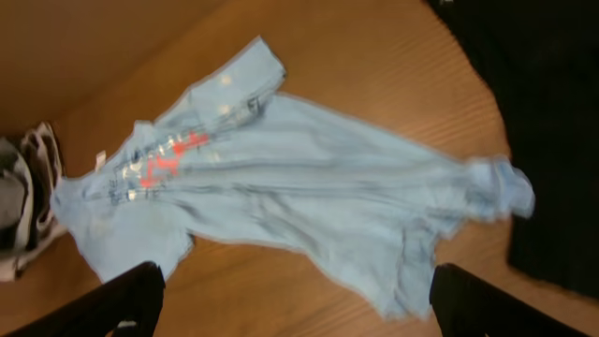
### For alignment with the light blue T-shirt at <253, 168>, what lateral step should the arm take, in centimeters?
7.1 to the left

### Tell me how much farther the gripper must advance to line up with the light blue T-shirt at <253, 168>. In centimeters, please.
36.1

